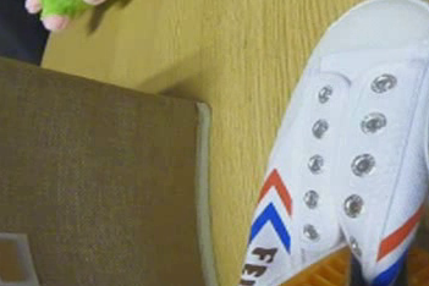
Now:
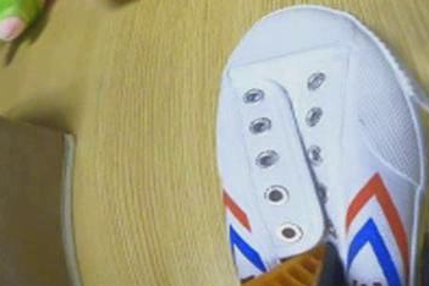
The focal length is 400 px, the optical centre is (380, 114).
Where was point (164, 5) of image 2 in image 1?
out of view
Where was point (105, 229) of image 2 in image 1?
hidden
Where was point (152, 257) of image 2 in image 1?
hidden
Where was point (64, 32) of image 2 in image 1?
out of view
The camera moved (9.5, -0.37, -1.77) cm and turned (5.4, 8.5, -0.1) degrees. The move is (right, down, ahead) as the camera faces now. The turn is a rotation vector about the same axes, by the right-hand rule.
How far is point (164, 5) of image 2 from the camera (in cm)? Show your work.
Match in image 1: out of view, so can't triangulate
Estimated depth ~ 27.6 cm
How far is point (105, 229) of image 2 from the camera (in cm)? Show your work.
Match in image 1: hidden, so can't triangulate
Estimated depth ~ 22.3 cm
